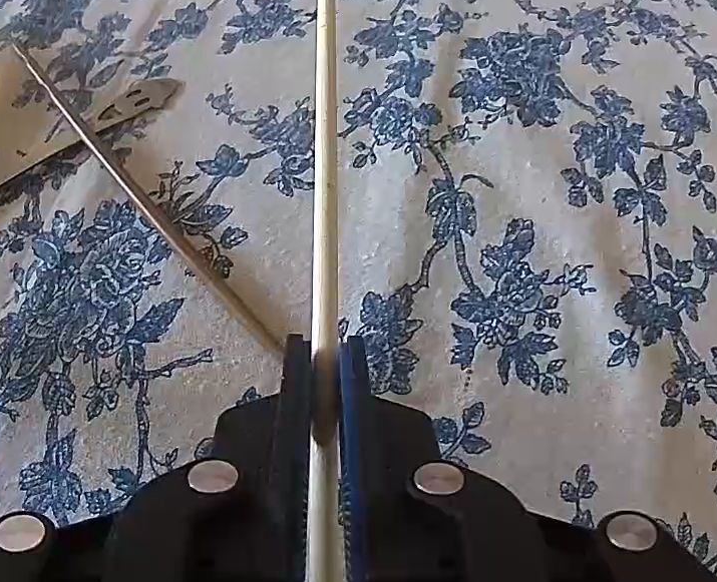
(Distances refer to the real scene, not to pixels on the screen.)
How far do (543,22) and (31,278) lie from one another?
24.1cm

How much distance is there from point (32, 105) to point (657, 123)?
26.2 centimetres

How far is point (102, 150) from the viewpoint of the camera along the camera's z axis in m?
0.210

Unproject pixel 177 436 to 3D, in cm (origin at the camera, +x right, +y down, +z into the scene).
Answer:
(-4.9, 4.1, 16.3)

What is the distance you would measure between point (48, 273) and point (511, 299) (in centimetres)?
14.9

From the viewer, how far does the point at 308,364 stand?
4.50 inches

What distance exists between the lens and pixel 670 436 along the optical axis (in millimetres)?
164

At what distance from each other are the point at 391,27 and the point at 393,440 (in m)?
0.211

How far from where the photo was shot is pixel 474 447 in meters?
0.163

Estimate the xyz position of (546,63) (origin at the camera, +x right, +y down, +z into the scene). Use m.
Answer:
(0.081, -0.095, 0.243)

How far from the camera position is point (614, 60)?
0.808ft

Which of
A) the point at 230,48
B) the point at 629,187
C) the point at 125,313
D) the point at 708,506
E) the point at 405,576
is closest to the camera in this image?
the point at 405,576

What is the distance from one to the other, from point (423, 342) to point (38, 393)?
11.5 centimetres

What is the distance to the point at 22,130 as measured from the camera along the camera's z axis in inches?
8.63

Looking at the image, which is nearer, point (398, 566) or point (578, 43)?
point (398, 566)

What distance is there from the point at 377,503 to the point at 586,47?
9.46 inches

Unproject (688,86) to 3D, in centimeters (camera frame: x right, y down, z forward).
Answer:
(15.1, -8.7, 24.0)

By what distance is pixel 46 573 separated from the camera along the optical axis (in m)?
0.061

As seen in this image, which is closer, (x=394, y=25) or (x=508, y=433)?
(x=508, y=433)

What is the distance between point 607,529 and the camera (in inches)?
2.74

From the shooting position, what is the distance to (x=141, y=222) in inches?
7.78

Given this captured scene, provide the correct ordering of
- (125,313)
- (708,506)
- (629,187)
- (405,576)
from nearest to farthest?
(405,576)
(708,506)
(125,313)
(629,187)
